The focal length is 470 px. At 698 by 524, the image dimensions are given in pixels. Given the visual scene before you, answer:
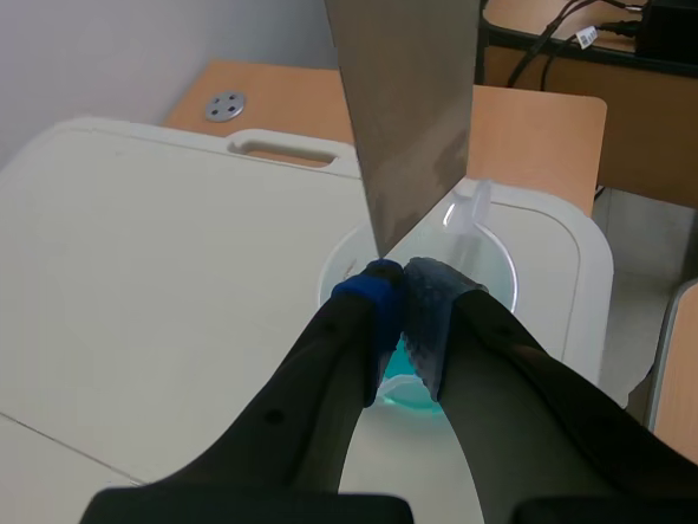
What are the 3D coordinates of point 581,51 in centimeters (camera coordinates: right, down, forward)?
(39.5, -35.8, 77.4)

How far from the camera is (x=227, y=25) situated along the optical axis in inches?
34.74

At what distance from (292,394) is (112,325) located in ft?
1.076

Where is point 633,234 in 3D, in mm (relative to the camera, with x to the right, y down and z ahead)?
(770, -74, 1228)

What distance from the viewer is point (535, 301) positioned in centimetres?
29.9

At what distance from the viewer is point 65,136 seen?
488 mm

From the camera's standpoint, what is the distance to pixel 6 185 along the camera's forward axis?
46.2 cm

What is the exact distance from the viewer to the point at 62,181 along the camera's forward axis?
0.451 m

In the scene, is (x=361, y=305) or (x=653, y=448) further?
(x=361, y=305)

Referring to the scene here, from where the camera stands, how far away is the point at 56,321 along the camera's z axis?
0.364 m

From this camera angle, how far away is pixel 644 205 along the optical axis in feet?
4.165

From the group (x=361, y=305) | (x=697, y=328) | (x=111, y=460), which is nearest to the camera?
(x=361, y=305)

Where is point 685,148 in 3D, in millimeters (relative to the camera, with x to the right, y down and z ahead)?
(616, -208, 827)

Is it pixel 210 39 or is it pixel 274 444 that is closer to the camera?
pixel 274 444

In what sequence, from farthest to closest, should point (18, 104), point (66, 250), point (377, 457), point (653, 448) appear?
point (18, 104), point (66, 250), point (377, 457), point (653, 448)

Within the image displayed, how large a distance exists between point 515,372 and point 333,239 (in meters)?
0.288

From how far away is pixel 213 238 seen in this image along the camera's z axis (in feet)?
1.252

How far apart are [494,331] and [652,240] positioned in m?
1.370

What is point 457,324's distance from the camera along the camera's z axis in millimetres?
97

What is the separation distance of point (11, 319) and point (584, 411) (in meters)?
0.431

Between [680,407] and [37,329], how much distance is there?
0.577 metres

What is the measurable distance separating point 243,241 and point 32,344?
0.177m
